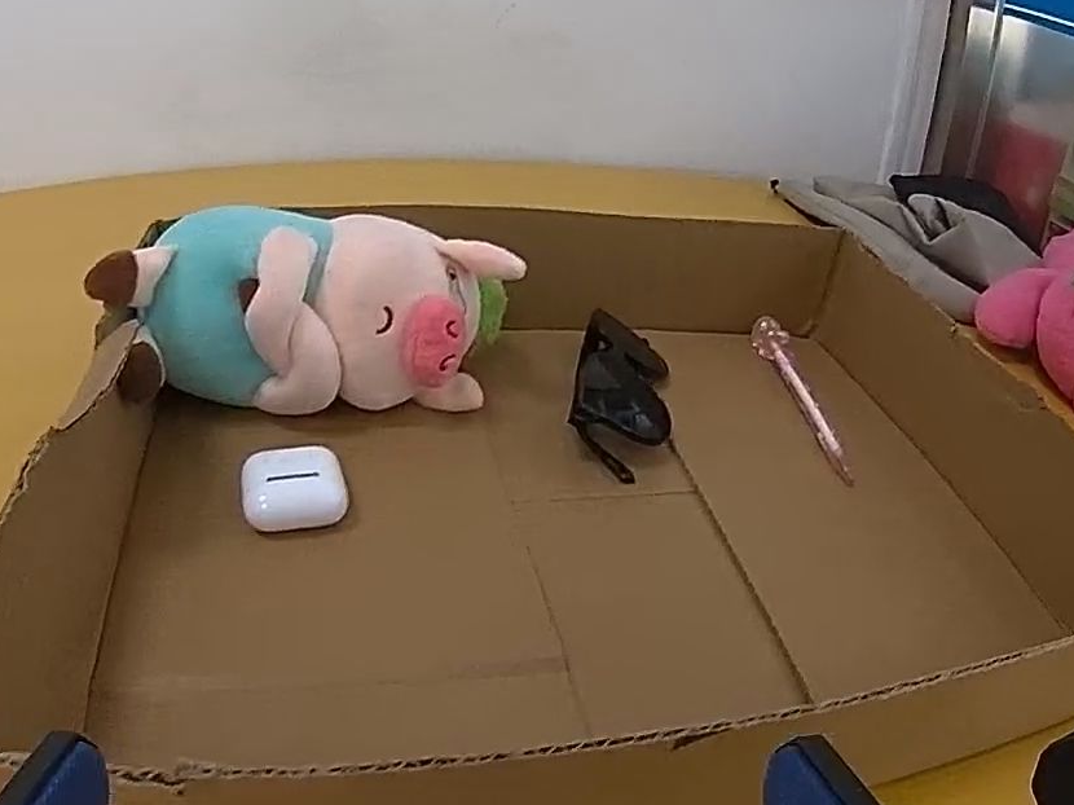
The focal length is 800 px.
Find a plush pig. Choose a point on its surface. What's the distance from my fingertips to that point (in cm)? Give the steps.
Where the fingertips would meet: at (435, 714), depth ≈ 13.1 cm
Plush pig: at (278, 312), depth ≈ 34.3 cm
Forward = object depth - fingertip depth = 34.3 - 13.1 = 21.2 cm
Right of the fingertips ≈ -7.0 cm
Down from the fingertips ≈ -12.2 cm
Straight-line distance = sqrt(forward^2 + right^2 + down^2) = sqrt(21.2^2 + (-7.0)^2 + (-12.2)^2) = 25.4 cm
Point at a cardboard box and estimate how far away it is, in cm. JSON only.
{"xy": [523, 656], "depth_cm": 28.3}
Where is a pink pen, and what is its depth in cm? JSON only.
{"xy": [767, 335], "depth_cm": 47.3}
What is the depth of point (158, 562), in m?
0.311
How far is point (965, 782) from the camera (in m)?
0.242
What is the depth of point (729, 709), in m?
0.265
